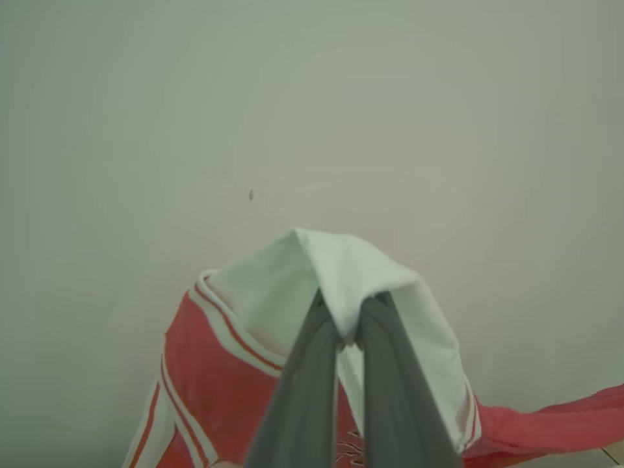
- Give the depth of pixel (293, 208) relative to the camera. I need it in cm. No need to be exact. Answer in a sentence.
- Pixel (293, 208) sits 34 cm from the camera.
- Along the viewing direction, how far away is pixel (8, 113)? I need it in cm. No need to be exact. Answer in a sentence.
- Along the camera's viewing axis, pixel (8, 113) is 25 cm out.
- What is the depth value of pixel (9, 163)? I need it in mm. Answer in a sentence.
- Pixel (9, 163) sits 261 mm from the camera.
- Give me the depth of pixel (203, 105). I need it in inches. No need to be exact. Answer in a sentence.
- Measured from the camera, pixel (203, 105) is 11 in away.
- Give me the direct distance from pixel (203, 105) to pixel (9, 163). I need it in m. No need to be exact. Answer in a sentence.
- Pixel (9, 163) lies at a distance from pixel (203, 105) of about 0.15 m.
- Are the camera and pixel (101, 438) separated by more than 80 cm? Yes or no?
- No.
